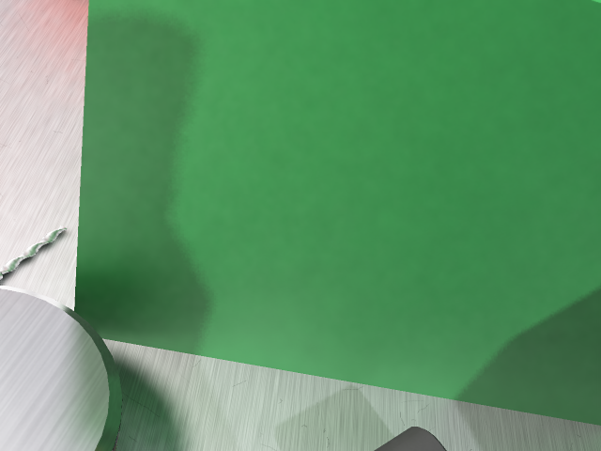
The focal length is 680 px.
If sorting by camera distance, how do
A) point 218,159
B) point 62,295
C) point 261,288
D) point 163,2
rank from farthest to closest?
point 62,295 > point 261,288 > point 218,159 > point 163,2

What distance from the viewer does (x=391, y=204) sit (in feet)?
0.636

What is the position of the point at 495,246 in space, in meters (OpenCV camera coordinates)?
(0.059, 0.006, 0.206)

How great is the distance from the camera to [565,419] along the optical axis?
28.4 centimetres

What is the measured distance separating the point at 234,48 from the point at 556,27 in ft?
0.240

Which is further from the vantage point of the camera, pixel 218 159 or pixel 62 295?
pixel 62 295

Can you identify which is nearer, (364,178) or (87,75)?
(87,75)

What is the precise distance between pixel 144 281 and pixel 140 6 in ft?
0.332

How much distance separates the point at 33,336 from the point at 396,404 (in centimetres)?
13.9

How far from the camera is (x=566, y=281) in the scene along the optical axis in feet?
0.711

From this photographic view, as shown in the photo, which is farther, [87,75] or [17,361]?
[17,361]

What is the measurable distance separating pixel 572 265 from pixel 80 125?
227 millimetres

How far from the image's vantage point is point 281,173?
0.186 metres

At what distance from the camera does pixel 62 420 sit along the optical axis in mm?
192

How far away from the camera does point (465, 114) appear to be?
16.9 centimetres

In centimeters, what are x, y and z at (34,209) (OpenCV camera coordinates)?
(-11.1, -0.7, 28.1)

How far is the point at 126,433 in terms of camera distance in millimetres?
230

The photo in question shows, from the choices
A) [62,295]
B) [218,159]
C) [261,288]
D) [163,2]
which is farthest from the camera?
[62,295]

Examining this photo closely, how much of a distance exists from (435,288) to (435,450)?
0.173 ft

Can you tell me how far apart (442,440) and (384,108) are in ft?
0.490

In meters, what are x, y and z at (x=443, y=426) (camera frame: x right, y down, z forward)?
(0.056, 0.079, 0.266)

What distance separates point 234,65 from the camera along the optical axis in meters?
0.161

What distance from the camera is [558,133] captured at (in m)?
0.173
